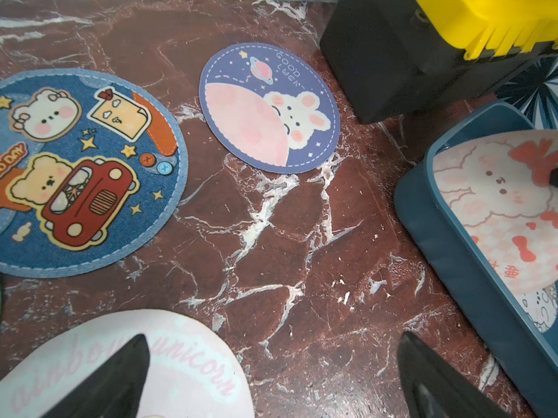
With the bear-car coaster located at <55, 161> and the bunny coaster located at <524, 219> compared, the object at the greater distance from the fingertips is the bunny coaster.
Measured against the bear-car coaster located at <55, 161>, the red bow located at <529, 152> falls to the right in the image.
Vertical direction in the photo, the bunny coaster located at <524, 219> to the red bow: up.
